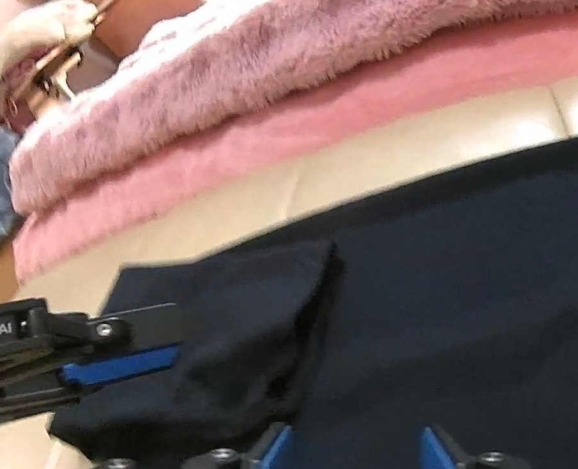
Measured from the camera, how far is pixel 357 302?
23.7 centimetres

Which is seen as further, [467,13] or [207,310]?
[467,13]

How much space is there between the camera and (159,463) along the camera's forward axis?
22.7 centimetres

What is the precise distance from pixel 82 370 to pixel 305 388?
0.364ft

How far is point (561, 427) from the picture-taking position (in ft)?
0.46

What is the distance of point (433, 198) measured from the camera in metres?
0.25

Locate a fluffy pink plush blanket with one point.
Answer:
(396, 0)

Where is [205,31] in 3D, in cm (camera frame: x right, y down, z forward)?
(-9.1, -21.4, 46.5)

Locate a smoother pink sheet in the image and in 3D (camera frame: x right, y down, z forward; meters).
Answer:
(492, 64), at (0.149, -0.137, 0.328)

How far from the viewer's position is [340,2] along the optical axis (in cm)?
38.6

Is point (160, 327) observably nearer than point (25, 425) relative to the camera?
Yes

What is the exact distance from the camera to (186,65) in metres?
0.47

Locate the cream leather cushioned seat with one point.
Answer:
(428, 159)

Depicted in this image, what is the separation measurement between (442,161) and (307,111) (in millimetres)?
175

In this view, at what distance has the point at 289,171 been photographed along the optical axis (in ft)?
1.30

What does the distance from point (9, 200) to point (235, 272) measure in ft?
4.32

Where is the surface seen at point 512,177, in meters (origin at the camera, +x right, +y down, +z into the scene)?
(0.116, -0.033, 0.232)

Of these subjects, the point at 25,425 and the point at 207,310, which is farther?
the point at 25,425

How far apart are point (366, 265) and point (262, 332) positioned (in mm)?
65

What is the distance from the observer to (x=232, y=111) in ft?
1.55
